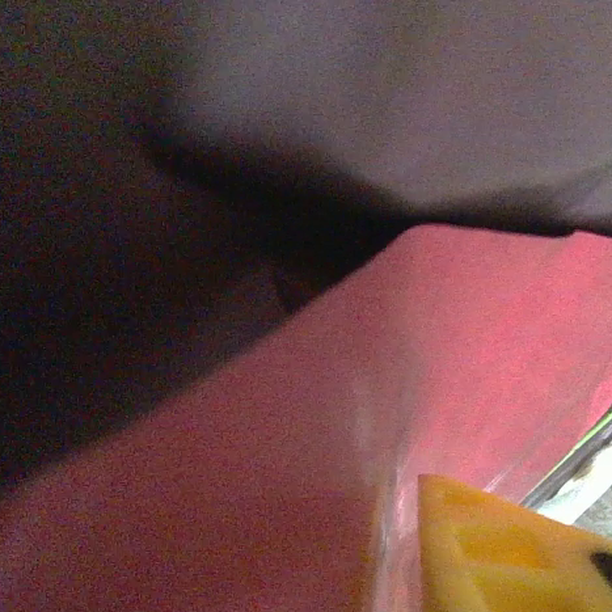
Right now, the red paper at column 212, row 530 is 3 cm from the gripper tips.
